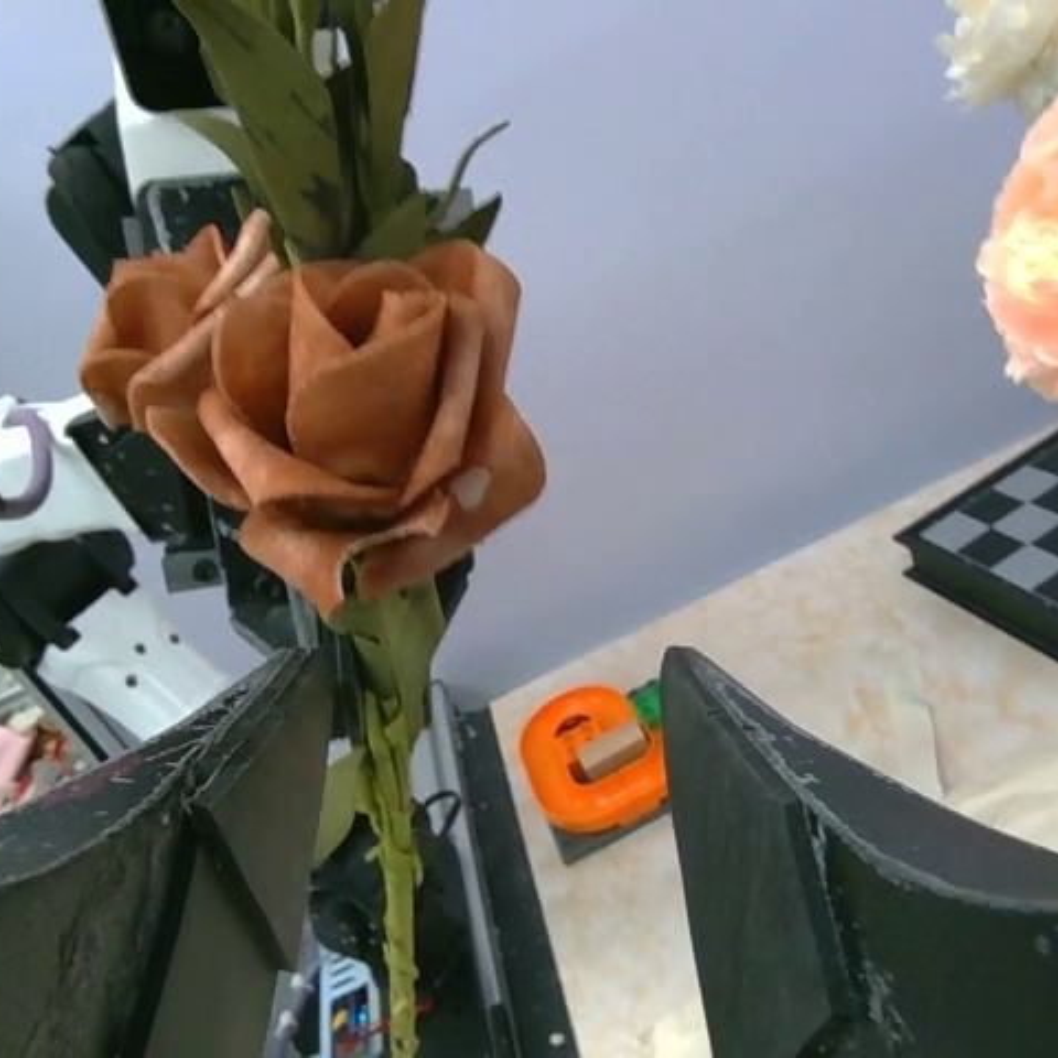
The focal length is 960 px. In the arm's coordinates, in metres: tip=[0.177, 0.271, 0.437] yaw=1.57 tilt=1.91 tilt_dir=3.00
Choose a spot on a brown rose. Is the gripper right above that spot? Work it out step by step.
Brown rose: at (316, 395)
Going straight down, the gripper lands at: (488, 666)
Error right in the picture ≈ -0.002 m
Error up in the picture ≈ -0.007 m, after correcting for the viewing angle (in raw pixels, the point is above the landing spot)
Picture right, in the arm's axes = (cos(yaw), sin(yaw)) = (cos(1.57), sin(1.57)) = (0.001, 1.000)
Picture up, in the arm's axes = (-sin(yaw), cos(yaw)) = (-1.000, 0.001)
Move = error right × picture right + error up × picture up = -0.002 × (0.001, 1.000) + (-0.007) × (-1.000, 0.001) = (0.007, -0.002) m
New position = tip + move = (0.177, 0.271) + (0.007, -0.002) = (0.184, 0.269) m
Length of the move = √(0.007² + (-0.002)²) = 0.007 m
Lined up (within 0.02 m)? 0.007 < 0.02, so yes
